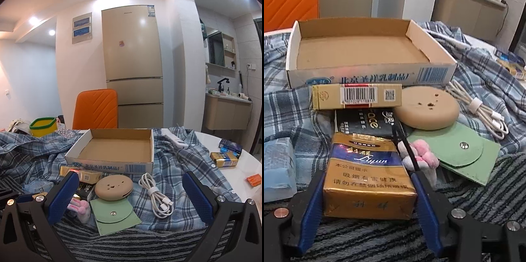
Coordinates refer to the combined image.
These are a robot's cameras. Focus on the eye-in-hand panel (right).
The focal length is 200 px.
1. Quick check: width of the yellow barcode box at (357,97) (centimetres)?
2.2 centimetres
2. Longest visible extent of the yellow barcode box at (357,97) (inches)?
3.4 inches
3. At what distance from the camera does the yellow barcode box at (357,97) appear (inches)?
7.3 inches
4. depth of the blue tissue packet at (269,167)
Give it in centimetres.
12.2 centimetres
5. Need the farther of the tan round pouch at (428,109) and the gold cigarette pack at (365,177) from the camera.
The tan round pouch
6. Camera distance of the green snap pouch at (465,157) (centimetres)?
17.5 centimetres
